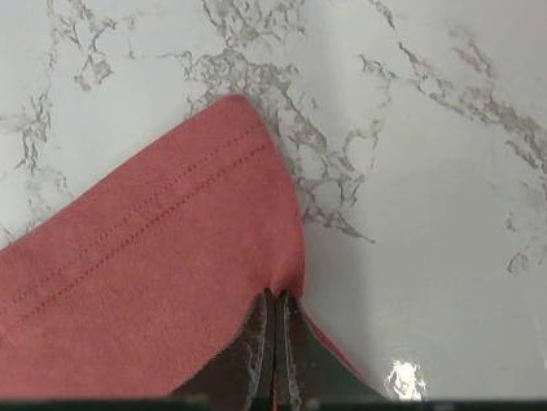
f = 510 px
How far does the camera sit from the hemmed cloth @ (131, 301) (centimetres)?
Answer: Approximately 15.4 cm.
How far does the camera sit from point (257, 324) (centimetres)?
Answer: Approximately 11.6 cm.
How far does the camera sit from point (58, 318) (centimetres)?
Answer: Approximately 15.5 cm.
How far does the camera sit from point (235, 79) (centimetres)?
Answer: Approximately 15.9 cm.
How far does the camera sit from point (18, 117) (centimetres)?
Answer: Approximately 16.5 cm.
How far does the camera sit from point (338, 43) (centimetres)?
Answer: Approximately 15.7 cm.
